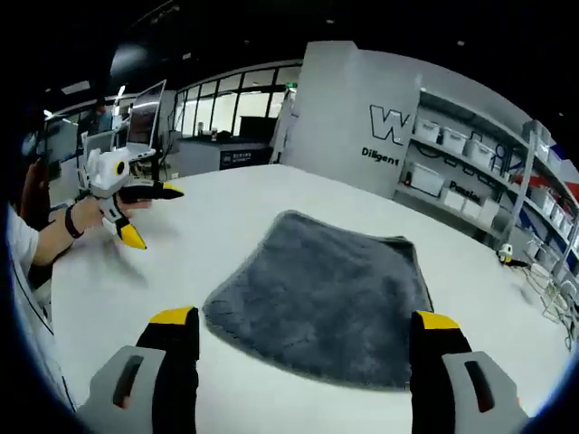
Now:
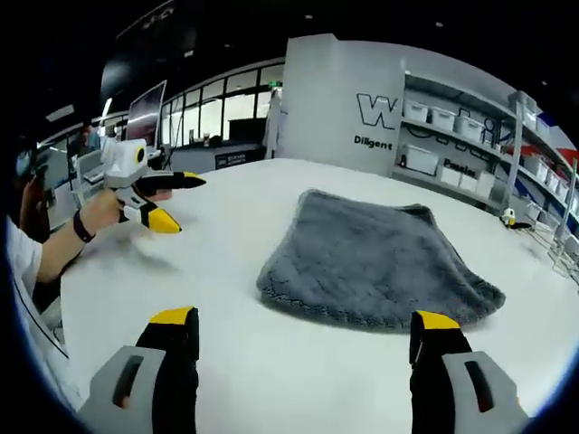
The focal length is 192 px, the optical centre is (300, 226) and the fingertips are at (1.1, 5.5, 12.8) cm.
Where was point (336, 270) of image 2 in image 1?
[284, 307]
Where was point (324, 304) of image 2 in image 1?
[256, 340]
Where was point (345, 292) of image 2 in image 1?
[283, 332]
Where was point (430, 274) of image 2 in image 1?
[386, 324]
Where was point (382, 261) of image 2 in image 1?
[337, 303]
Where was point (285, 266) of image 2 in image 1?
[233, 296]
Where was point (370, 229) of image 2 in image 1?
[338, 263]
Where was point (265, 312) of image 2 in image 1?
[207, 335]
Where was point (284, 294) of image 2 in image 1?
[221, 324]
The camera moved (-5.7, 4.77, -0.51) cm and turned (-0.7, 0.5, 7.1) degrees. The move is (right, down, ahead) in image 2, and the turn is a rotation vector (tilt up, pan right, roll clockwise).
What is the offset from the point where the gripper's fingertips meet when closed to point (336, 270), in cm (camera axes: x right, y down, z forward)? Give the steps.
In image 1: (284, 307)
Lens distortion: small
Corrected for the turn = (284, 307) rotated by (0.7, -0.5, -7.1) degrees = (292, 306)
Disparity in x = 292 - 336 = -44 px
Pixels from centre = 292 - 300 = -8 px
Depth = (focal length * move right - pixels from centre * move ahead) / disparity = (192 * (-5.7) - (-8) * (-0.51)) / (-44) = (-1094.4 - 4.08) / (-44) = -1098.48 / (-44) = 25.0 cm
Right of the camera ~ 4.7 cm
Down from the camera ~ 6.0 cm
From the fingertips = (right, down, depth) - fingertips = (4.7, 6.0, 25.0) - (1.1, 5.5, 12.8) = (3.6, 0.5, 12.2) cm
If I closed now, would that point be between the fingertips? no
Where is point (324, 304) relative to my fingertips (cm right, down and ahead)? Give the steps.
In image 1: (256, 340)
Lens distortion: too large to triangulate
Estimated depth ~ 18.4 cm
Right of the camera ~ 2.4 cm
Down from the camera ~ 8.0 cm
From the fingertips = (right, down, depth) - fingertips = (2.4, 8.0, 18.4) - (1.1, 5.5, 12.8) = (1.3, 2.5, 5.6) cm
If I closed now, would that point be between the fingertips? no
